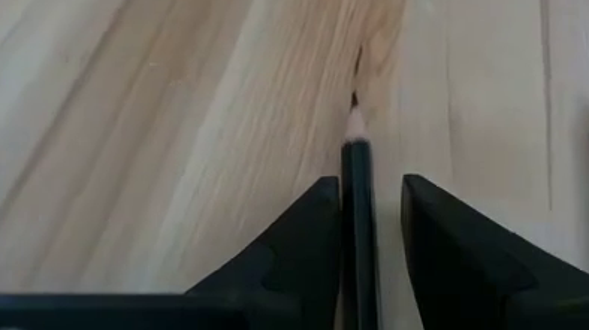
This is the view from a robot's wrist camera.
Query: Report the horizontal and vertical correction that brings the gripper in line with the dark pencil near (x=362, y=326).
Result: left: 0.3 centimeters, down: 1.2 centimeters
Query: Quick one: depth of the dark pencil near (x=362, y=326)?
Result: 8.9 centimeters
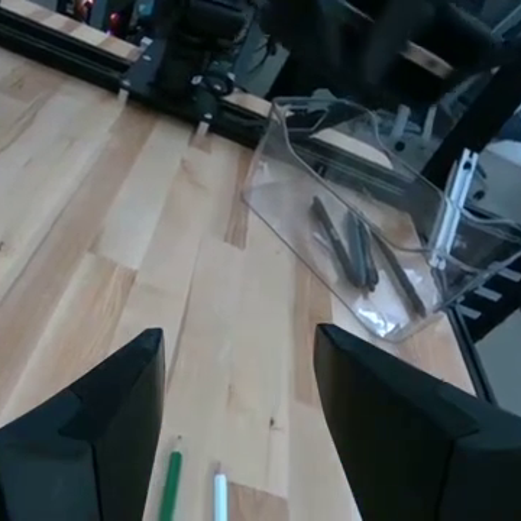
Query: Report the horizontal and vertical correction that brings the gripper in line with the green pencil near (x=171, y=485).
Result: left: 2.3 centimeters, down: 14.9 centimeters
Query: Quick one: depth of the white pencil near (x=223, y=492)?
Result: 26.6 centimeters
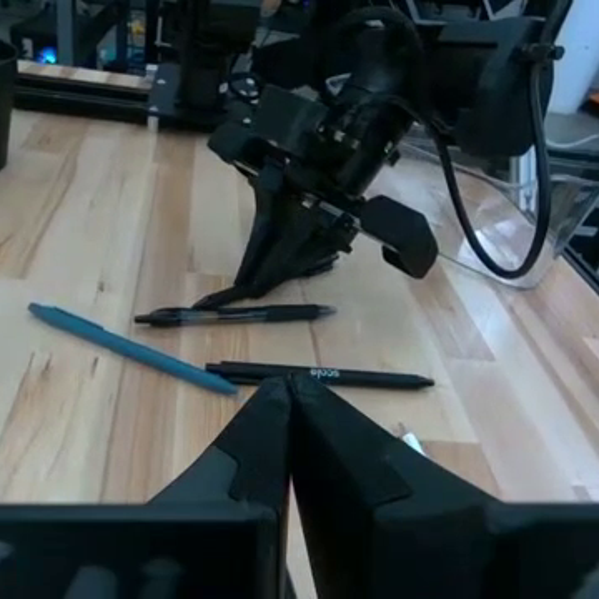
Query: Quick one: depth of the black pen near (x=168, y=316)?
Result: 35.6 centimeters
